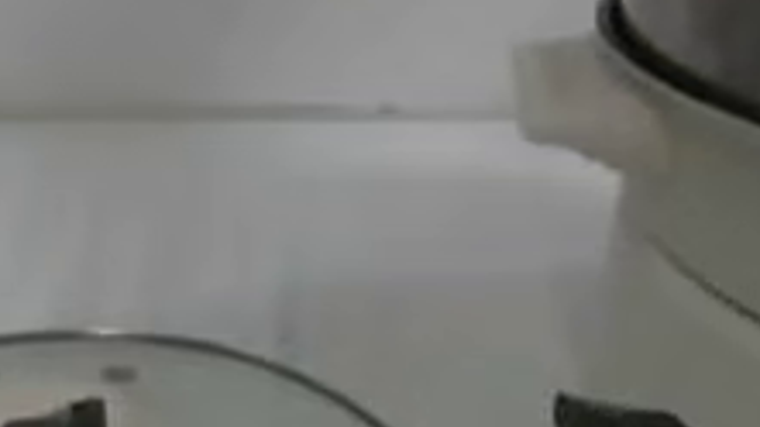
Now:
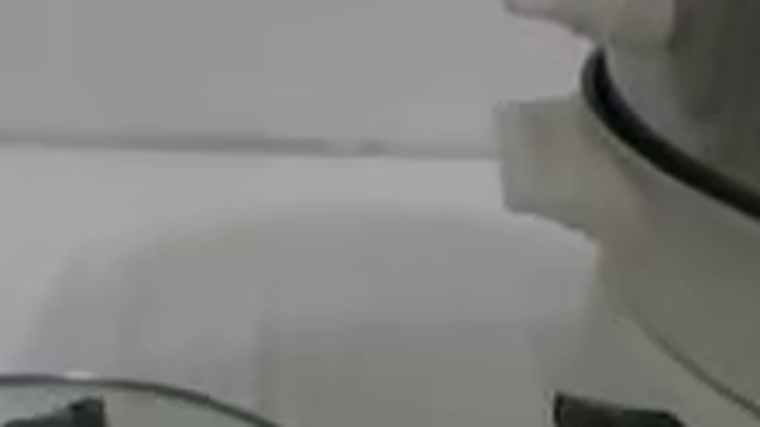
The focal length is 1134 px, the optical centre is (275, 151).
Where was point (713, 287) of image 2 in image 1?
[735, 207]
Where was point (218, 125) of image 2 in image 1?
[234, 91]
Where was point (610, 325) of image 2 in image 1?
[631, 255]
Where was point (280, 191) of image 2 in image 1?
[297, 153]
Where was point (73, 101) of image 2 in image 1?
[90, 71]
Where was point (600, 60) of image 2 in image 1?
out of view
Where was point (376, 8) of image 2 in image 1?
out of view
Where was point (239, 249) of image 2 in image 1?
[258, 209]
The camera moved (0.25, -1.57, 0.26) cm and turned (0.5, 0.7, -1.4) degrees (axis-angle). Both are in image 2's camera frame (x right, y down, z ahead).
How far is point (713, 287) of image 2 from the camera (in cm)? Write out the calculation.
Same point in image 1: (735, 207)
Lens distortion: small
With the camera's turn undone = (735, 207) rotated by (-0.5, -0.7, 1.4) degrees = (718, 228)
Shift in y = 228 − 287 = -59 px
Pixels from centre = 228 − 151 = 77 px
Depth = (focal length × move down − pixels from centre × move ahead) ÷ shift = (1134 × (-1.57) − 77 × 0.26) ÷ (-59) = (-1780.38 − 20.02) ÷ (-59) = -1800.4 ÷ (-59) = 30.5 cm
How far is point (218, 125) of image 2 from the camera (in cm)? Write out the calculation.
Same point in image 1: (234, 91)
Lens distortion: small
With the camera's turn undone = (234, 91) rotated by (-0.5, -0.7, 1.4) degrees = (222, 100)
Shift in y = 100 − 125 = -25 px
Pixels from centre = 100 − 151 = -51 px
Depth = (focal length × move down − pixels from centre × move ahead) ÷ shift = (1134 × (-1.57) − (-51) × 0.26) ÷ (-25) = (-1780.38 − (-13.26)) ÷ (-25) = -1767.12 ÷ (-25) = 70.7 cm
